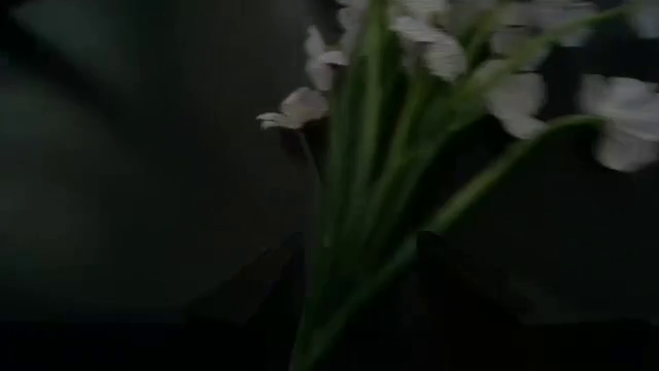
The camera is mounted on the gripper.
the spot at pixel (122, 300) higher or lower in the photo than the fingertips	Lower.
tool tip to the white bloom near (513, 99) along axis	2 inches.
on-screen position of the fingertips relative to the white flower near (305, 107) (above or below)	Below.
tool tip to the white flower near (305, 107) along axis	3 inches.
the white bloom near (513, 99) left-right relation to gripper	Right.
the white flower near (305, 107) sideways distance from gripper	Left by 1 inch.
